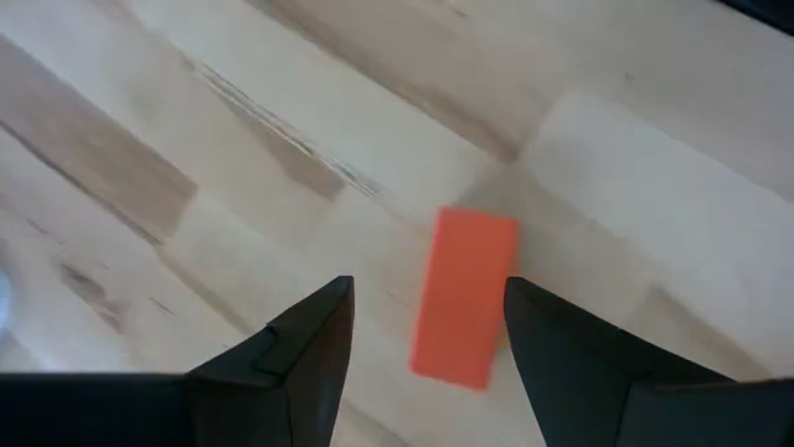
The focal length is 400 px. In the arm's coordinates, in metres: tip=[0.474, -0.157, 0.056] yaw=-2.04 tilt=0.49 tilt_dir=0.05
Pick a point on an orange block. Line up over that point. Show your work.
Orange block: at (463, 296)
Spot straight below the gripper: (452, 287)
Error right in the image ≈ 0.004 m
Error up in the image ≈ -0.003 m
Image right, in the arm's axes = (cos(yaw), sin(yaw)) = (cos(-2.04), sin(-2.04)) = (-0.452, -0.892)
Image up, in the arm's axes = (-sin(yaw), cos(yaw)) = (0.892, -0.452)
Move = error right × image right + error up × image up = 0.004 × (-0.452, -0.892) + (-0.003) × (0.892, -0.452) = (-0.004, -0.002) m
Goal = tip + move = (0.474, -0.157) + (-0.004, -0.002) = (0.470, -0.159) m
Distance to move = √((-0.004)² + (-0.002)²) = 0.004 m
Lined up before moving (within 0.02 m)? 0.004 < 0.02, so yes
